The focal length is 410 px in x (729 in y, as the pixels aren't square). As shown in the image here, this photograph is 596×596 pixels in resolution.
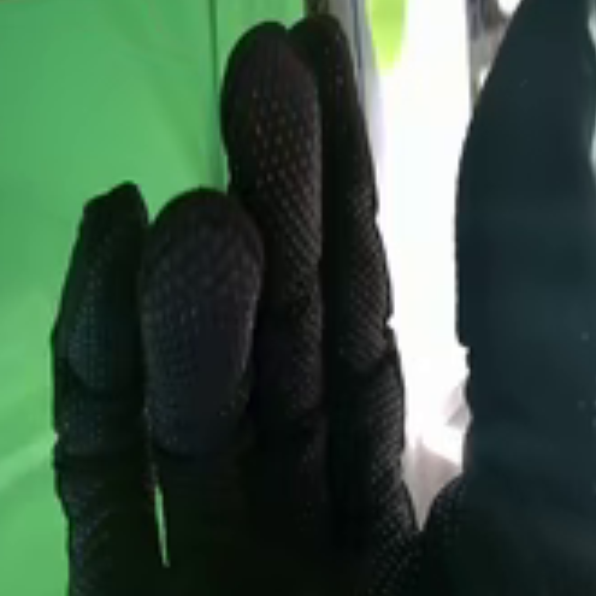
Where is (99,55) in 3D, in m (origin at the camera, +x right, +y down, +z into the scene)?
(-0.512, -0.352, 1.018)

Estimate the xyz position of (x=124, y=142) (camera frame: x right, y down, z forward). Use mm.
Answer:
(-466, -235, 1063)

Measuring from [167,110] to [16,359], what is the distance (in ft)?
1.774

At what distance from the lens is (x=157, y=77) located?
1115 millimetres

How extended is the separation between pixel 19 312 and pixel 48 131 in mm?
261

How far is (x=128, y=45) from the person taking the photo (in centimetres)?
106.4

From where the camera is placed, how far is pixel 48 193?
960mm

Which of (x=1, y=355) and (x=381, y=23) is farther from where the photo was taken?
(x=381, y=23)

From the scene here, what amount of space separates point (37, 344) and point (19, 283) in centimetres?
9.7

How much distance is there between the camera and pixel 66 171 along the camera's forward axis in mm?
983

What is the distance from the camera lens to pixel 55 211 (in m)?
0.974

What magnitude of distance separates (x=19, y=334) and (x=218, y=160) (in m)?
0.600

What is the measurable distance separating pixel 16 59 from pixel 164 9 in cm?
38.7

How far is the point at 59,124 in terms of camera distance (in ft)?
3.165

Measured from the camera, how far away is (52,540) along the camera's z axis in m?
1.034

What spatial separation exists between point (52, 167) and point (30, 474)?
0.450 meters

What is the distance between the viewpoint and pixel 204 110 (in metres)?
1.200

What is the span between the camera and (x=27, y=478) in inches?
38.78

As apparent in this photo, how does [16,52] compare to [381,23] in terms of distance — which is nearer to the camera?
[16,52]

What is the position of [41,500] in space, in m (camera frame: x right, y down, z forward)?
(-0.681, 0.302, 1.010)

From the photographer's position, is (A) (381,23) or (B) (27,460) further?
(A) (381,23)
